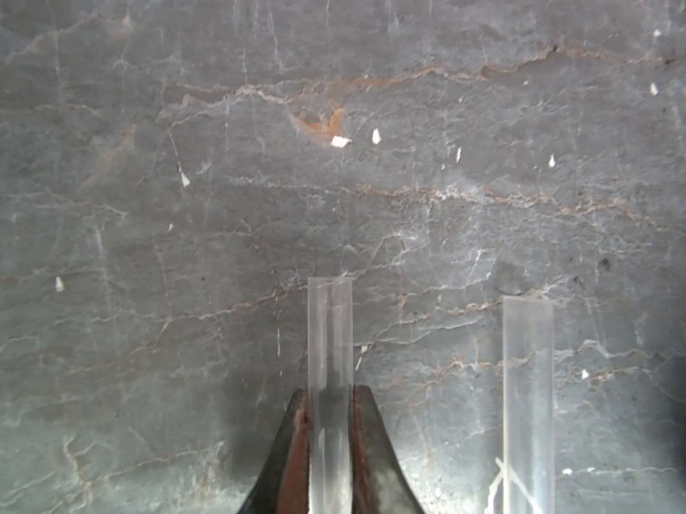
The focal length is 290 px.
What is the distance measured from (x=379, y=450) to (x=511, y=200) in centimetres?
9.8

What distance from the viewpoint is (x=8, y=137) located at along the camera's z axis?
97 millimetres

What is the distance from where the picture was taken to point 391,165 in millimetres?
112

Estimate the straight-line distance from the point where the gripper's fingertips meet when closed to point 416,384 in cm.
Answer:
3.3

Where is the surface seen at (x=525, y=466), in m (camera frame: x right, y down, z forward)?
(0.068, 0.073, 0.113)

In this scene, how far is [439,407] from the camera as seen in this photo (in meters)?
0.11

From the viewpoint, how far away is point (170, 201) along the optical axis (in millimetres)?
102

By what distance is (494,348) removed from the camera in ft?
0.37

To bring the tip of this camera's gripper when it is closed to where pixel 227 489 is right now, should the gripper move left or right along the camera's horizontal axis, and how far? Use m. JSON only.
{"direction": "left", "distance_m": 0.036}

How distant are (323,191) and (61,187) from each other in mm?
94

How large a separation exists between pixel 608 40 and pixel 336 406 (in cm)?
18.1

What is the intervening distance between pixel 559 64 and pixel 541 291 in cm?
9.0

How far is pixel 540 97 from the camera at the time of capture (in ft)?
0.39

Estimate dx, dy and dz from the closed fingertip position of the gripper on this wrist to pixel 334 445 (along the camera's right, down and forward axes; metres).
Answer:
(0.001, 0.014, 0.005)

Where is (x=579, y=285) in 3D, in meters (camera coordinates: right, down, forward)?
(0.094, 0.010, 0.118)

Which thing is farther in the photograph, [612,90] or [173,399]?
[612,90]

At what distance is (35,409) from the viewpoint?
0.312 ft

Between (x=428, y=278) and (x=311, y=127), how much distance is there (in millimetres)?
70

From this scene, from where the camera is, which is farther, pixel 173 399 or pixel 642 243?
pixel 642 243

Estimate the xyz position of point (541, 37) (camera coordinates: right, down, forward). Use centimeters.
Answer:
(8.4, -8.7, 12.1)

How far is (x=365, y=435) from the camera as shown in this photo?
74 millimetres

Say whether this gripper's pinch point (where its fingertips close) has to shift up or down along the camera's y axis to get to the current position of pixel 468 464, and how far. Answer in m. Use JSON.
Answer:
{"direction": "down", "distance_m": 0.025}

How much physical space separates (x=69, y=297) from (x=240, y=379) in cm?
6.5

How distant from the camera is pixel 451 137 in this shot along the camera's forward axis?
115 millimetres
